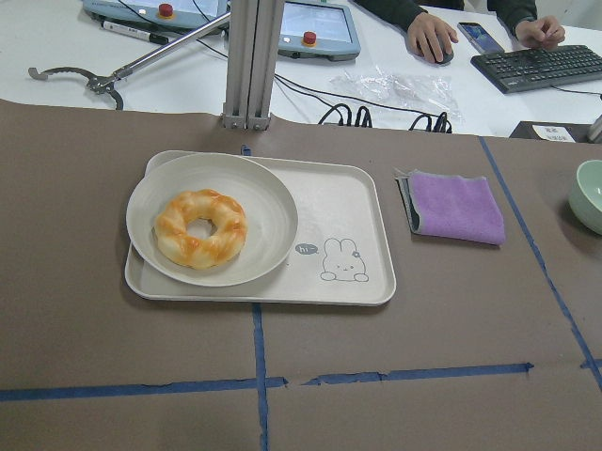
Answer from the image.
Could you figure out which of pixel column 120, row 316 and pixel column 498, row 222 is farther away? pixel column 498, row 222
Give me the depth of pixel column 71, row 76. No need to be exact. 802 millimetres
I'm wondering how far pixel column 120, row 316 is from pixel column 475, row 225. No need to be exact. 458 millimetres
